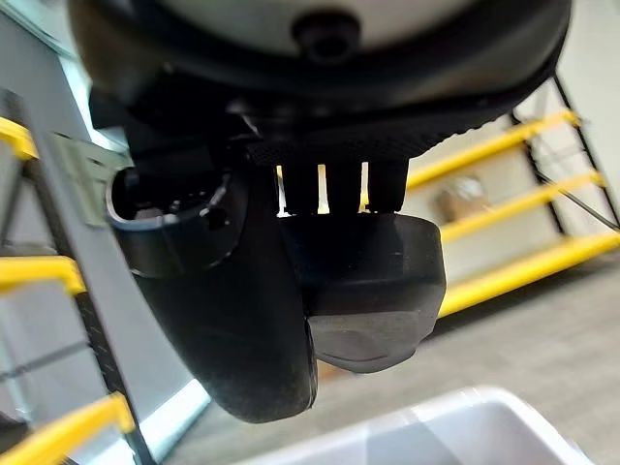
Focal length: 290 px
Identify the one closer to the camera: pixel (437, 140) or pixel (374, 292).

pixel (437, 140)

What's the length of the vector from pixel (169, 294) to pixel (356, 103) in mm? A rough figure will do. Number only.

58

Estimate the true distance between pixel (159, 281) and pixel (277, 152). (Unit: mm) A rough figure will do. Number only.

40

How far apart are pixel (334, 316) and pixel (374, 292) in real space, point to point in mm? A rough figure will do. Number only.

16

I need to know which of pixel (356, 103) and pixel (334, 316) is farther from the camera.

pixel (334, 316)

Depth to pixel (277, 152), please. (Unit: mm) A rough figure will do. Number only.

70

